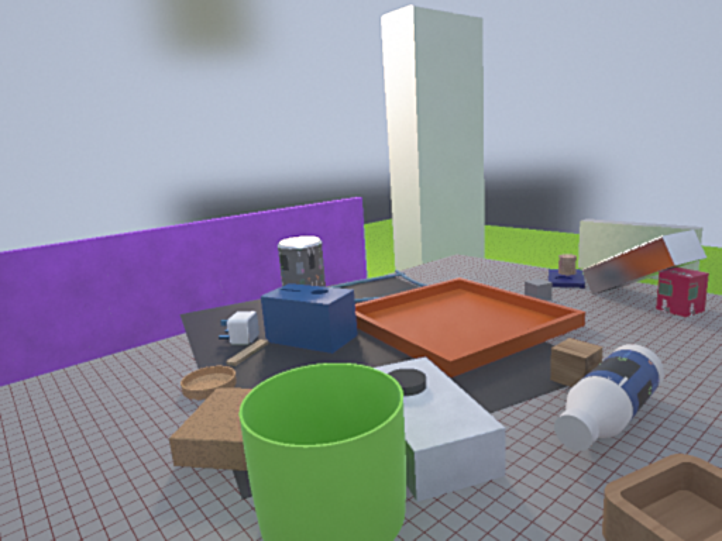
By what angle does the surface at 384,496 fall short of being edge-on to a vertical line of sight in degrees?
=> 2 degrees
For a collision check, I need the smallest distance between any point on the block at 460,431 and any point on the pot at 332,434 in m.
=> 0.005 metres
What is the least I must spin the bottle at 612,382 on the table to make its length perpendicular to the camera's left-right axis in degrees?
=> 47 degrees
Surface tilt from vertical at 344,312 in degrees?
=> 0 degrees
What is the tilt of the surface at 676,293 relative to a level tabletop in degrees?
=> 90 degrees
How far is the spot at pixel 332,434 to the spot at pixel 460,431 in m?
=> 0.104 metres
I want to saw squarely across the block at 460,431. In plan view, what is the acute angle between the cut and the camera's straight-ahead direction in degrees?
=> 72 degrees
